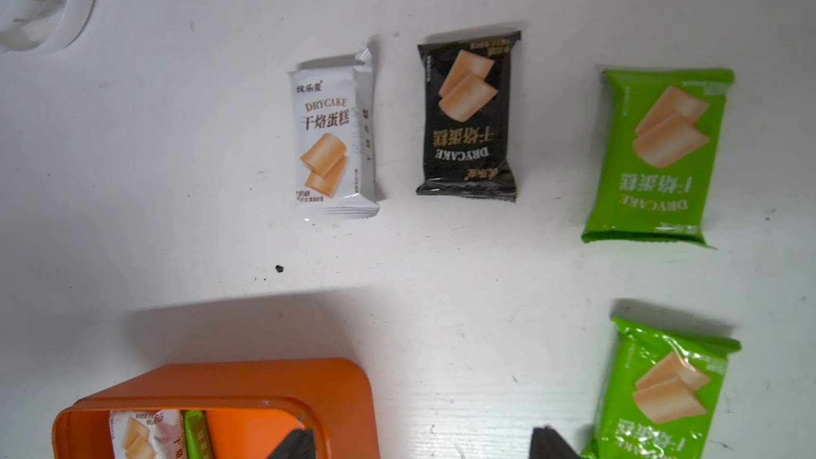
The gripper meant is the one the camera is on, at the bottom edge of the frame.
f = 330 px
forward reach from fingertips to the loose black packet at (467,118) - 12.0 centimeters.
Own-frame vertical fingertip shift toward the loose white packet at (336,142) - Up.
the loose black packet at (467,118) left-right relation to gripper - Right.
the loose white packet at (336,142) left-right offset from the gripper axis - Left 4.8 centimeters.
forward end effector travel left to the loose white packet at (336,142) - 13.4 centimeters.
